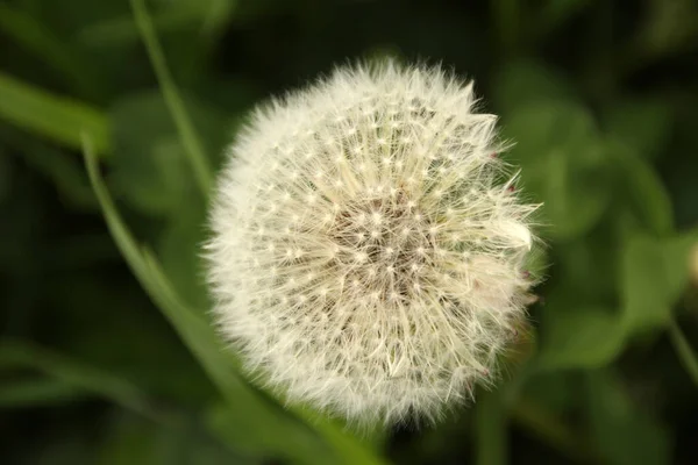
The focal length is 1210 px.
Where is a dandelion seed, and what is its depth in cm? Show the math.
Location: (370, 247)
Opposite edges: (367, 69), (374, 421)
Size in pixels = √((374 - 367)² + (421 - 69)²) = 352 px
True size ≈ 4.2 cm
Depth = focal length · true size / size in pixels = 1210 · 4.2 / 352 = 14.4 cm
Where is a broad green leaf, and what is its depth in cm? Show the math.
Location: (561, 165)
Opposite edges: (538, 104), (585, 231)
Size in pixels = √((585 - 538)² + (231 - 104)²) = 135 px
True size ≈ 2.1 cm
Depth = focal length · true size / size in pixels = 1210 · 2.1 / 135 = 18.8 cm
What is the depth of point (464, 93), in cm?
14.8
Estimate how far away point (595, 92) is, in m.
0.217
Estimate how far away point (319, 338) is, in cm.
14.2
